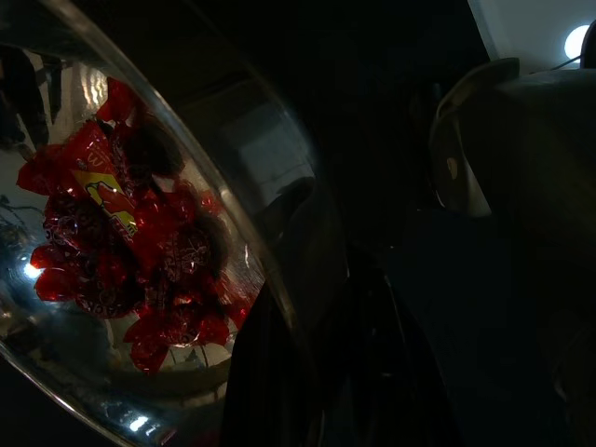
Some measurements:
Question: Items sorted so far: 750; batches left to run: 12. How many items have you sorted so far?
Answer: 750 items

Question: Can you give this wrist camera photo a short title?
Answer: Red-wrapped sweets in a shiny bowl

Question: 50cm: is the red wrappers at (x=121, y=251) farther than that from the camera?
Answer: no

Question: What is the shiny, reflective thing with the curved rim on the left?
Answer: It looks like a metal bowl.

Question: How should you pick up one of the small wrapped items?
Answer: Pinch it gently from above and lift it slowly so you don't crush it or knock the rim.

